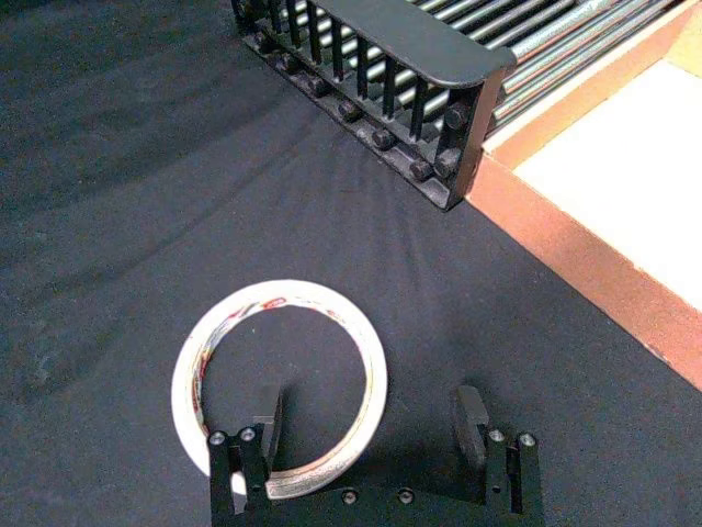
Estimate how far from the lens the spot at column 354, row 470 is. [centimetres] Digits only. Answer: 17.4
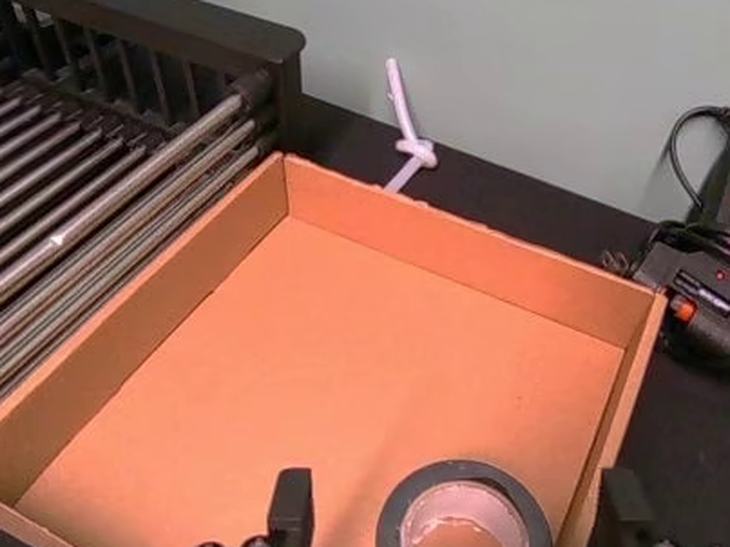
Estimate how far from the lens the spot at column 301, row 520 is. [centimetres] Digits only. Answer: 16.4
